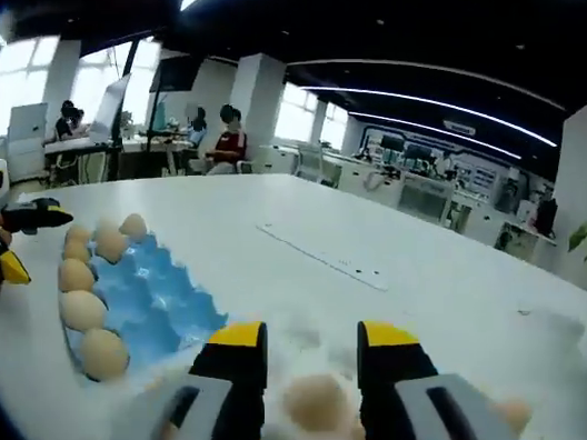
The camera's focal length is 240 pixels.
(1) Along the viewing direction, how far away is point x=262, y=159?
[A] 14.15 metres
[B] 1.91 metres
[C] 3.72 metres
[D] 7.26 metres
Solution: C
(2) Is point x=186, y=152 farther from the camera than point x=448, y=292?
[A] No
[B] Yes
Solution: B
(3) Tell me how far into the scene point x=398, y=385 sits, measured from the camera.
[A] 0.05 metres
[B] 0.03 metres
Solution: A
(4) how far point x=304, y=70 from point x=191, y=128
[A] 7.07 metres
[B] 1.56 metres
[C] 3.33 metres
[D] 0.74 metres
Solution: C
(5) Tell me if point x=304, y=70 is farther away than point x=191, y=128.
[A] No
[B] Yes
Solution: B
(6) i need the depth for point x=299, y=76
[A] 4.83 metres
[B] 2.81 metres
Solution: A
